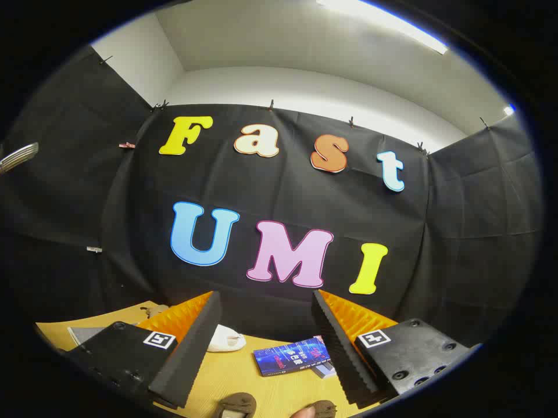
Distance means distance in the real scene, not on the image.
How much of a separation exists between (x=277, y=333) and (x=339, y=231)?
64.3 centimetres

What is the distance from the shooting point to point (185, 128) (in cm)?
97.3

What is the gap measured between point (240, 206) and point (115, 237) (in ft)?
2.607

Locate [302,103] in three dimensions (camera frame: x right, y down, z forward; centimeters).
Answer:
(16.9, -83.0, 110.6)

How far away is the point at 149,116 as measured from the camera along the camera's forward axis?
100.4cm

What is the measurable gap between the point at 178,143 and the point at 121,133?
451mm

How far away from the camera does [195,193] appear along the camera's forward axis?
0.876 m

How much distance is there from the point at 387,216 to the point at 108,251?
63.13 inches

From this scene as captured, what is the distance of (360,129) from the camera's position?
101.9 cm

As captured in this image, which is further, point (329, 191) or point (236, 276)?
point (329, 191)

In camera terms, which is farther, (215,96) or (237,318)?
(215,96)

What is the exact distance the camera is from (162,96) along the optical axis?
109.7 cm

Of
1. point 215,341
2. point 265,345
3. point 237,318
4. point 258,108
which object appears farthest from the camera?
point 258,108

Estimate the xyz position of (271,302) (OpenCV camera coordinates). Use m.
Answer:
(-0.031, 0.485, 0.769)

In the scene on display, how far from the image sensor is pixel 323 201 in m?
0.899

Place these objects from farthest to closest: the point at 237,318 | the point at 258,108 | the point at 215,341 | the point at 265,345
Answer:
the point at 258,108, the point at 237,318, the point at 265,345, the point at 215,341

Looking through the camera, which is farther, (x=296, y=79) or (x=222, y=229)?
(x=296, y=79)

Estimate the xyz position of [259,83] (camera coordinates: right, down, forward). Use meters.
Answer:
(-0.133, -1.115, 1.155)

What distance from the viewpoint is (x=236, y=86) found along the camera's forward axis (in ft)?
3.758

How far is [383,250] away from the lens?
0.864 meters

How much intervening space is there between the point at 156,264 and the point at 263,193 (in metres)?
0.696

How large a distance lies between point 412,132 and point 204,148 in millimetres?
1456

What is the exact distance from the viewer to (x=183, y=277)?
2.582ft
